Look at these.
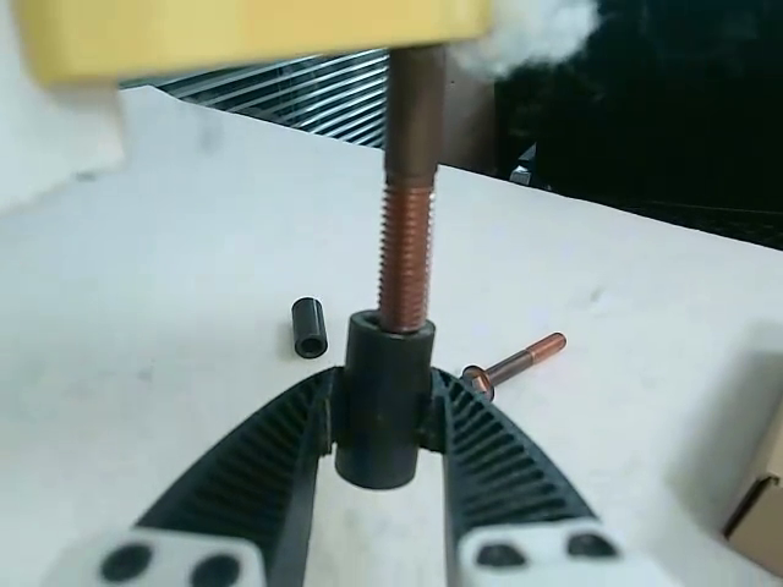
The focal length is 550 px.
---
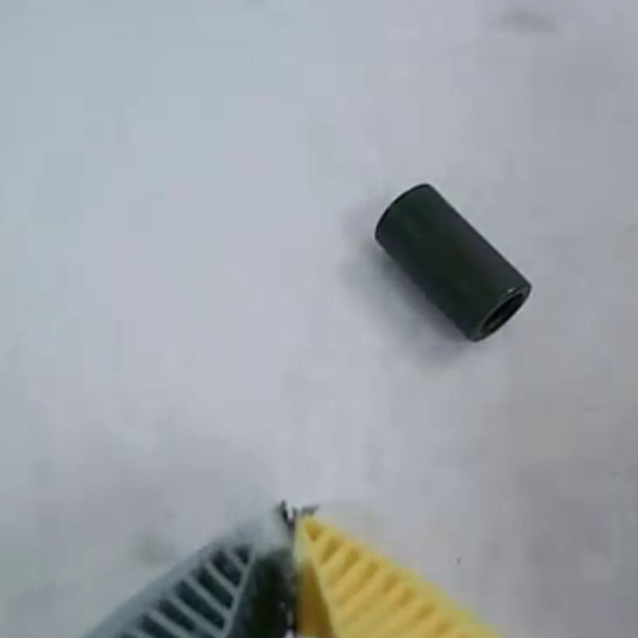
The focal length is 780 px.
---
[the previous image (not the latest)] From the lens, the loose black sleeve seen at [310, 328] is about thirty-one centimetres away.
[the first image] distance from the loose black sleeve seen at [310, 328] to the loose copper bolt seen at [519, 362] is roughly twelve centimetres
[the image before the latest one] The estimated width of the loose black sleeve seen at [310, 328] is two centimetres.
